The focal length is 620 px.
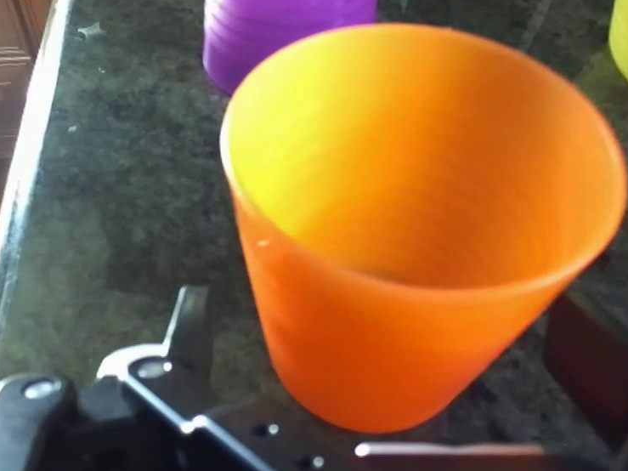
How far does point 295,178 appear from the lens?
159 mm

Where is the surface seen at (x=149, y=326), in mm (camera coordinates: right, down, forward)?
(-51, 28, 188)

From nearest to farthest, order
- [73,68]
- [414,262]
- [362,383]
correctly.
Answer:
[362,383] < [414,262] < [73,68]

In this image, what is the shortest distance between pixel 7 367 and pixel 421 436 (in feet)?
0.396

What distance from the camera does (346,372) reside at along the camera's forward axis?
136 mm

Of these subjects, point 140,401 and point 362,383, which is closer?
point 140,401

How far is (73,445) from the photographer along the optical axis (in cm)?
10.4

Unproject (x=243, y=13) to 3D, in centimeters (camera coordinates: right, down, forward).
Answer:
(-2.7, -8.4, 23.6)

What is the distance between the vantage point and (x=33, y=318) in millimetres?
187

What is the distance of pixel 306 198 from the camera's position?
16.8 centimetres

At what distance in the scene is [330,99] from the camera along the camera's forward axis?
0.497ft

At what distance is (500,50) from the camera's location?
14.3 cm

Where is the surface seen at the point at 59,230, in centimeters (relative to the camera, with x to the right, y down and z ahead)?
(-8.8, -0.2, 20.9)

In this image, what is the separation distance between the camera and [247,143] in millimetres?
130

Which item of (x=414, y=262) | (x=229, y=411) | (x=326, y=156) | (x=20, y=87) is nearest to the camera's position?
(x=229, y=411)

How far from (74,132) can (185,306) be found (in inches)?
5.19

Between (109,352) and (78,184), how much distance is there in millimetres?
72

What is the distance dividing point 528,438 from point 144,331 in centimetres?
11.4

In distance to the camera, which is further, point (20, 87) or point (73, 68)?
point (20, 87)

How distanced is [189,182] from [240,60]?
2.26 inches

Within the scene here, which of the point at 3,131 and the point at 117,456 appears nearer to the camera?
the point at 117,456

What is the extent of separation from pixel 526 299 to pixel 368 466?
3.9 cm

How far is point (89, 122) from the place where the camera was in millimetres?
245
